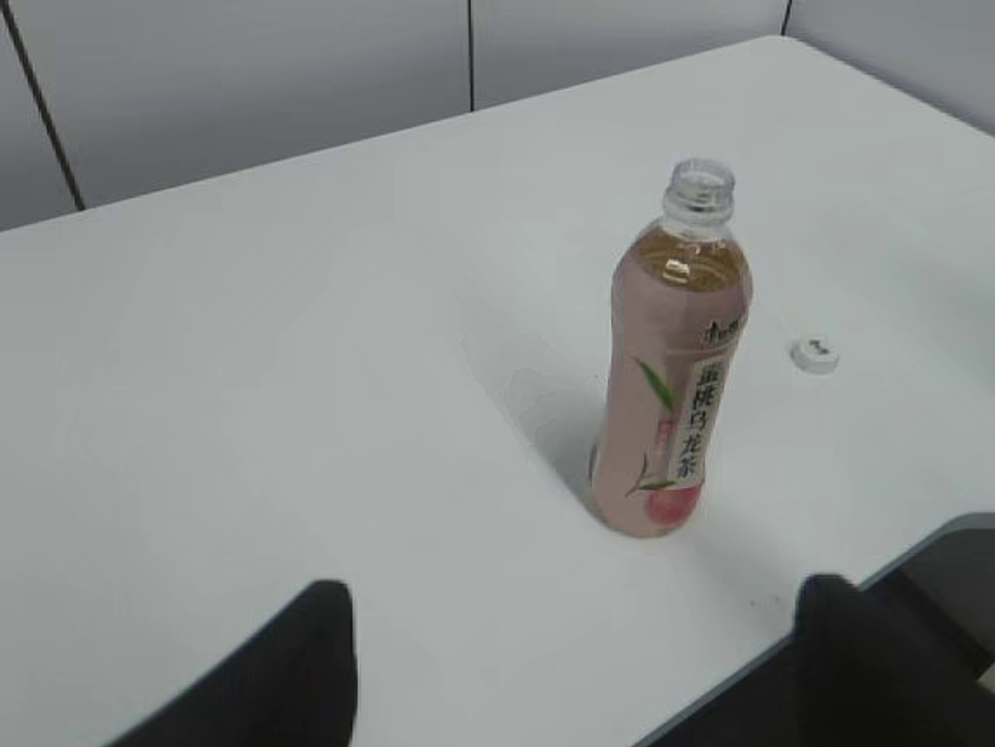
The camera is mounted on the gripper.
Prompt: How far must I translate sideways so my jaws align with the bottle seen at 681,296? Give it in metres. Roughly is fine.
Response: Right: 0.05 metres

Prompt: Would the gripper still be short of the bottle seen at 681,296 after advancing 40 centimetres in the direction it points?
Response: No

